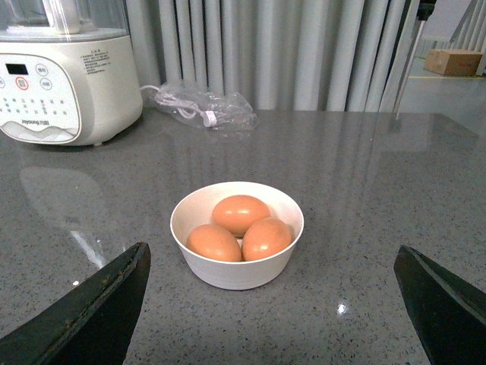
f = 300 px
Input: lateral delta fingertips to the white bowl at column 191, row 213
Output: Left: 59 mm
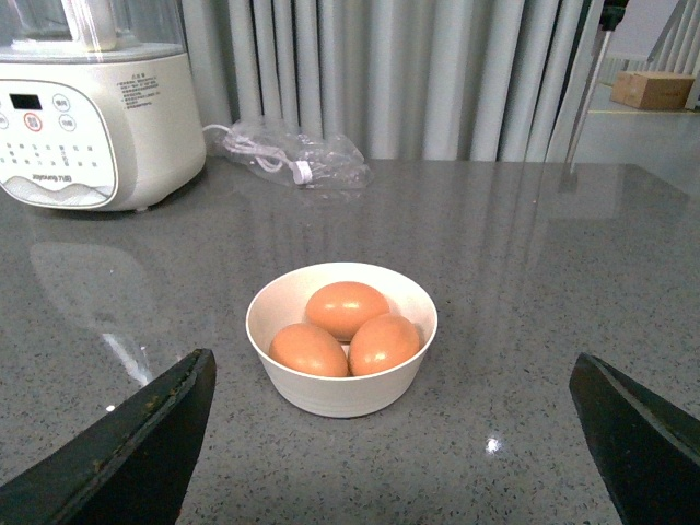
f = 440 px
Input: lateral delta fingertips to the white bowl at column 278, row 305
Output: Left: 58 mm
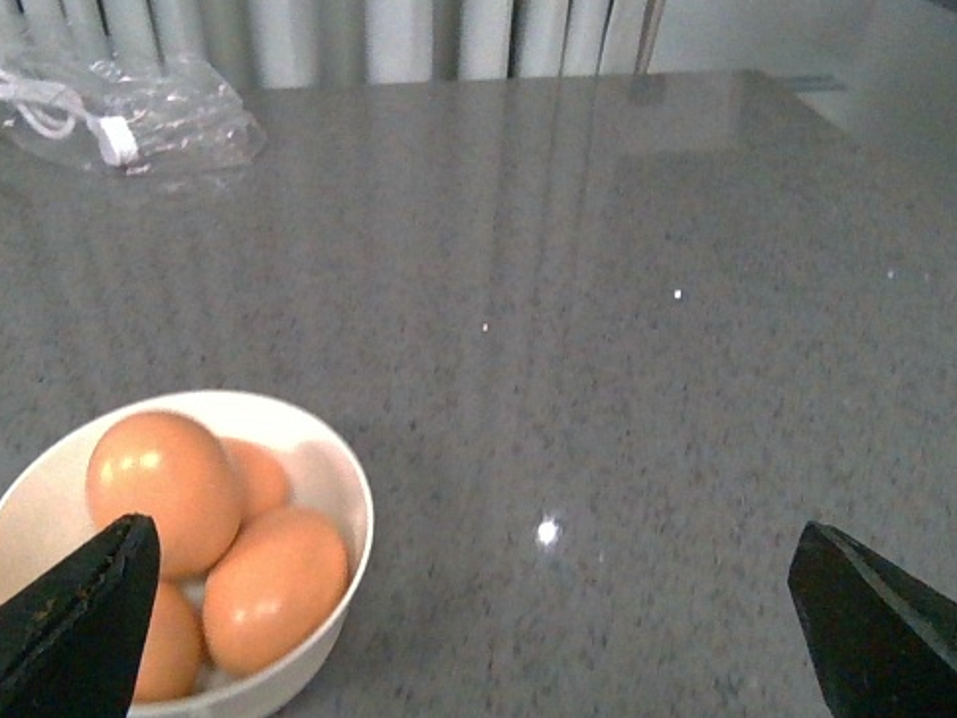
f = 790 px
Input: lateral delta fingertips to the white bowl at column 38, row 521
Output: Left: 125 mm
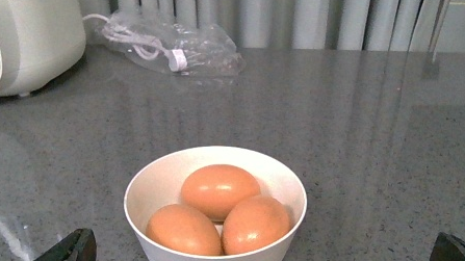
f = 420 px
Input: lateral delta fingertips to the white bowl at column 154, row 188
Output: Left: 58 mm
